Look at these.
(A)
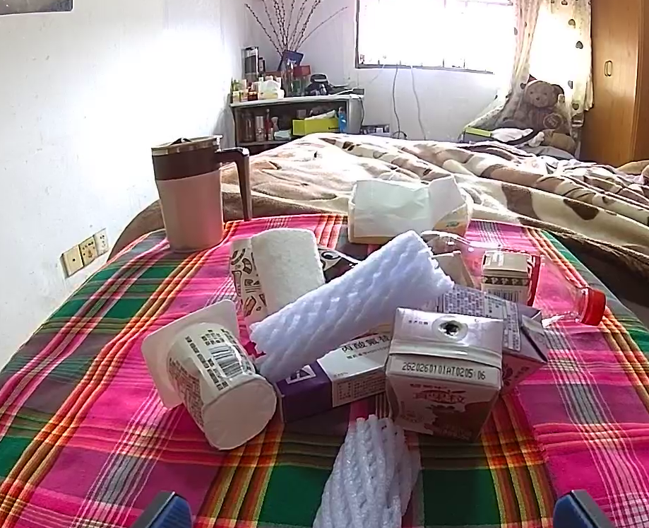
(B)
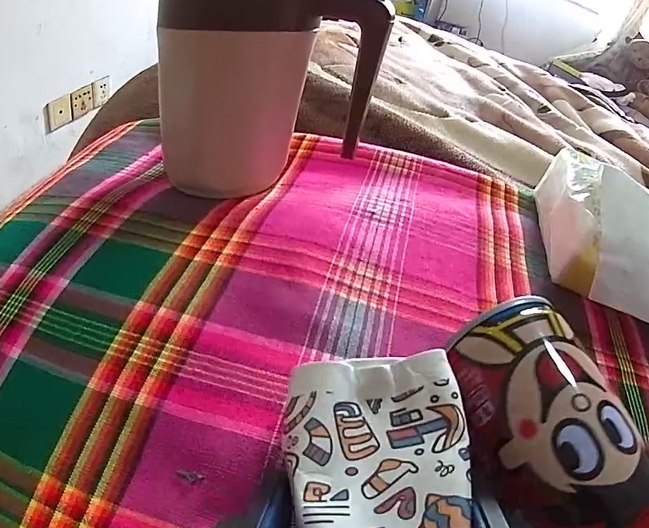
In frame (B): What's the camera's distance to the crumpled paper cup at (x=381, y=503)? around 9.1 cm
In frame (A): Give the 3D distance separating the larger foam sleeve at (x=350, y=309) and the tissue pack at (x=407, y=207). around 29.4 cm
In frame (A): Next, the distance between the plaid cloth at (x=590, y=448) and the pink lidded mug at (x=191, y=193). around 47.1 cm
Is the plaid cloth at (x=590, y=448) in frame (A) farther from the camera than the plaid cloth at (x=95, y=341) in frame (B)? yes
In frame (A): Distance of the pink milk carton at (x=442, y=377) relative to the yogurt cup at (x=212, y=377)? around 11.2 cm
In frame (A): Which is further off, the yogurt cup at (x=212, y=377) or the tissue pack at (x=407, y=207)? the tissue pack
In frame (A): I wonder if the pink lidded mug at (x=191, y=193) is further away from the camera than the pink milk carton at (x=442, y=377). yes
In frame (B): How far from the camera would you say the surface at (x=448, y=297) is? around 19.5 cm
